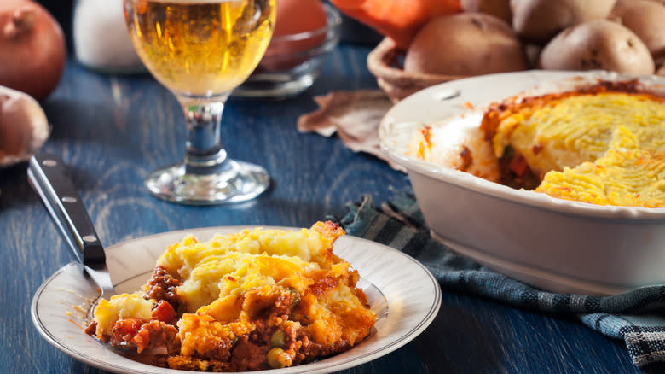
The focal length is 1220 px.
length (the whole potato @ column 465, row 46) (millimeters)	75
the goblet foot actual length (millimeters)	76
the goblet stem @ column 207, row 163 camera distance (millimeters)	756
